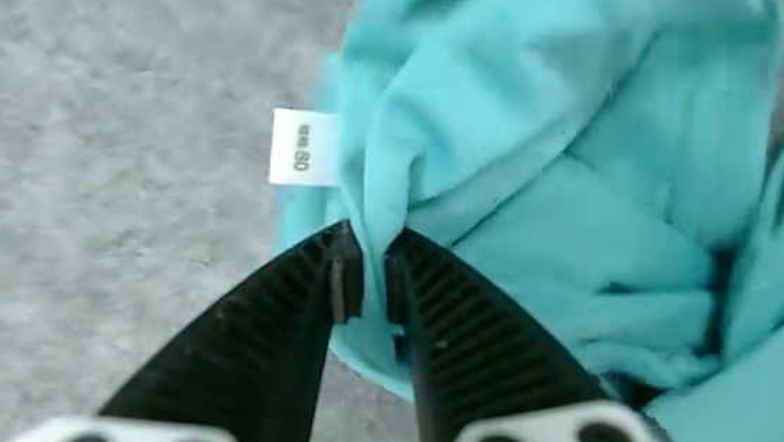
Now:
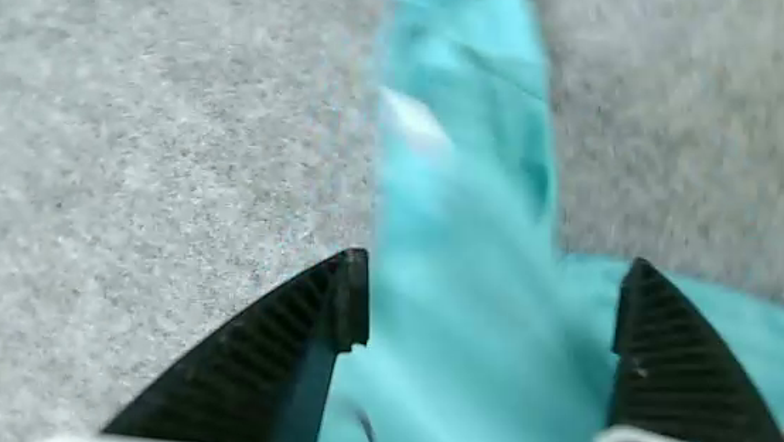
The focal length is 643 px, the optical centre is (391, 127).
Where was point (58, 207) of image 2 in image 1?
out of view
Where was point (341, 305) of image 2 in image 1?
on the gripper
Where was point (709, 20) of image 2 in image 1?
out of view
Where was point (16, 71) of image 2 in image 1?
out of view
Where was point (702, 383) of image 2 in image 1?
on the gripper
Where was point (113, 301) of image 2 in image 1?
[80, 147]
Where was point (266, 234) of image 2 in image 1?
[298, 38]
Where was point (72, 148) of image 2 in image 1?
out of view
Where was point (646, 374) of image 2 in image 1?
on the gripper
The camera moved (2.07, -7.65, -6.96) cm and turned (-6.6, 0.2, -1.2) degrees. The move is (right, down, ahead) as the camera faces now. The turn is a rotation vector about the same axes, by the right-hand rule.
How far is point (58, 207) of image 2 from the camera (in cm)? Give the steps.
In image 1: out of view, so can't triangulate
Depth ≈ 21.8 cm
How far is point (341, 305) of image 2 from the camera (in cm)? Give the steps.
In image 1: it moves with the camera, so can't triangulate
Depth ≈ 11.2 cm
